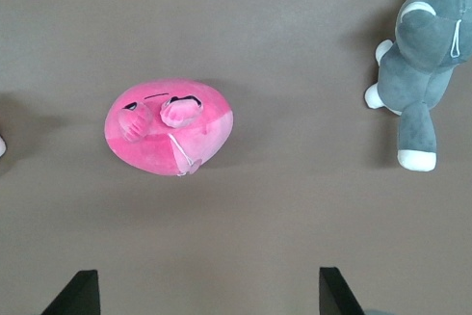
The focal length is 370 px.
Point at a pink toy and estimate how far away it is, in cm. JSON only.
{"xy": [167, 125], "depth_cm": 48.4}
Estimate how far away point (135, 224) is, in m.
0.674
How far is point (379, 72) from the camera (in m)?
0.589
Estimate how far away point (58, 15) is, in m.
0.612
